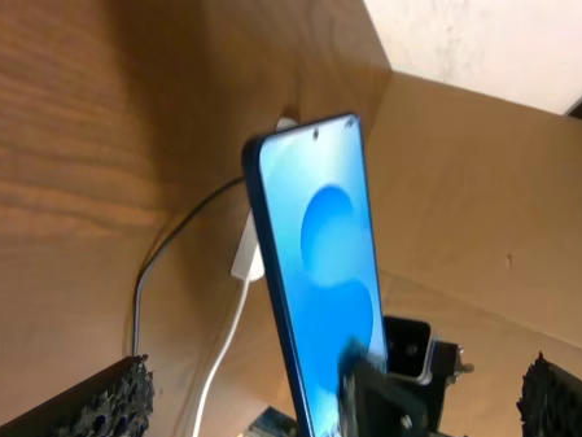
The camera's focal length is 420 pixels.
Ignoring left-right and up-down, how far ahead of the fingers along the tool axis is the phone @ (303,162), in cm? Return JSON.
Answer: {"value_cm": 9.9}
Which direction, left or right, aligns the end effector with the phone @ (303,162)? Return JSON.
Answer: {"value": "left"}
